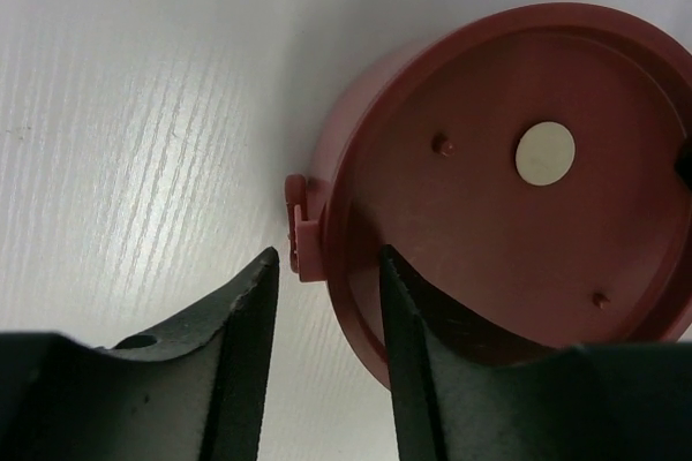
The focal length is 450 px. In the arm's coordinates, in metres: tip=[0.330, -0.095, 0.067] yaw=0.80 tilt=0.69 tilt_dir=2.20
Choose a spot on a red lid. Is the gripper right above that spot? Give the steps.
Red lid: at (578, 258)
Spot straight below the gripper: (324, 256)
Offset right in the picture ≈ 0.090 m
Offset up in the picture ≈ -0.004 m
Picture right, in the arm's axes = (cos(yaw), sin(yaw)) = (cos(0.80), sin(0.80)) = (0.697, 0.717)
Picture up, in the arm's axes = (-sin(yaw), cos(yaw)) = (-0.717, 0.697)
Move = offset right * picture right + offset up * picture up = 0.090 * (0.697, 0.717) + (-0.004) * (-0.717, 0.697) = (0.066, 0.062) m
New position = tip + move = (0.330, -0.095) + (0.066, 0.062) = (0.396, -0.033) m
Length of the move = sqrt(0.066^2 + 0.062^2) = 0.091 m
Lined up (within 0.02 m)? 0.091 >= 0.02, so no
